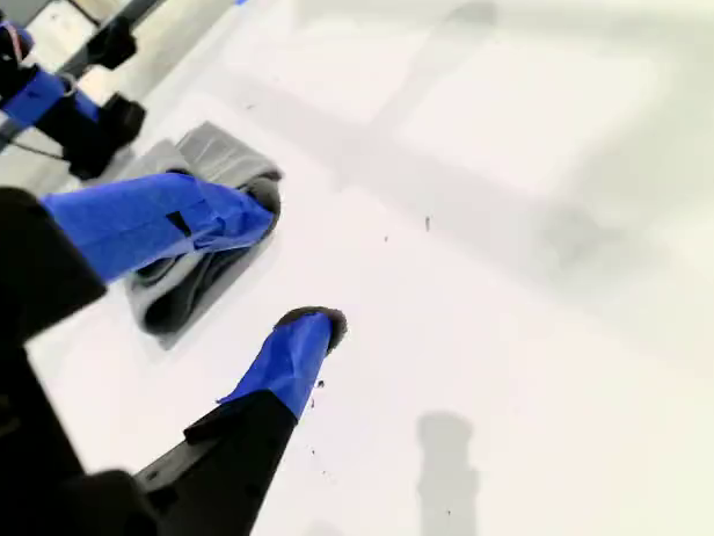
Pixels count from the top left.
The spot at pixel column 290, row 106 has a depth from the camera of 36.2 centimetres.
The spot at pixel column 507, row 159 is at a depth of 21.5 centimetres.
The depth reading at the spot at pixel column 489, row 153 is 22.3 centimetres.
